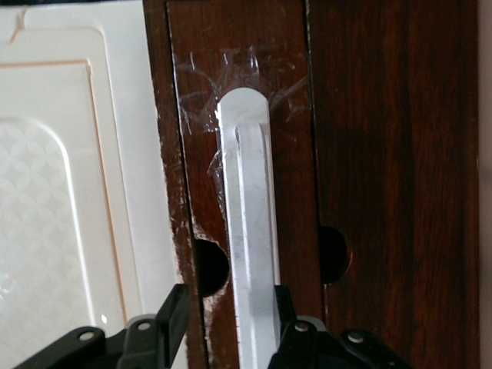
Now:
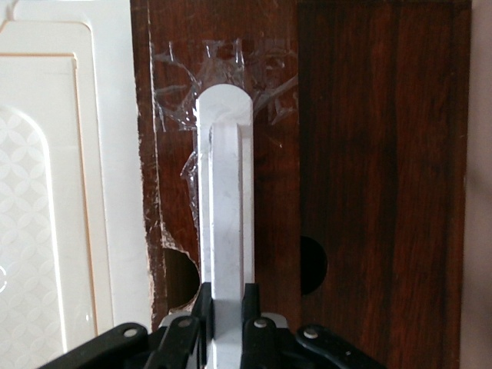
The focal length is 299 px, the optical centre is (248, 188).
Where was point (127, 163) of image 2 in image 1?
[148, 166]
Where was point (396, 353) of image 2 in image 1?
[420, 332]
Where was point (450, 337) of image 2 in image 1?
[470, 314]
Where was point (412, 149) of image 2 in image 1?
[426, 135]
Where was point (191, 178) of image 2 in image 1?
[217, 175]
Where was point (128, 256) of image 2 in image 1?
[155, 258]
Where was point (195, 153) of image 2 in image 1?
[220, 151]
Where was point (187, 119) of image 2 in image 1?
[211, 121]
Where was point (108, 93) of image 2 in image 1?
[125, 97]
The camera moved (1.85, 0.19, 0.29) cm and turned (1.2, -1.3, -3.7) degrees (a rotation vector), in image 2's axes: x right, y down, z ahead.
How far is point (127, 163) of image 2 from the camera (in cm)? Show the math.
Match in image 1: (148, 166)
Lens distortion: small
With the camera's turn undone = (148, 166) rotated by (-1.2, 1.3, 3.7) degrees = (157, 166)
Parallax in x = 157 - 127 = 30 px
Pixels from centre = 157 - 248 = -91 px
Depth = (focal length * move right - pixels from centre * move ahead) / parallax = (299 * 1.85 - (-91) * 0.29) / 30 = (553.15 - (-26.39)) / 30 = 579.54 / 30 = 19.3 cm
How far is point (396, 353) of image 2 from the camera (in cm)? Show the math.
Match in image 1: (420, 332)
Lens distortion: small
With the camera's turn undone = (420, 332) rotated by (-1.2, 1.3, 3.7) degrees = (421, 353)
Parallax in x = 421 - 396 = 25 px
Pixels from centre = 421 - 248 = 173 px
Depth = (focal length * move right - pixels from centre * move ahead) / parallax = (299 * 1.85 - 173 * 0.29) / 25 = (553.15 - 50.17) / 25 = 502.98 / 25 = 20.1 cm
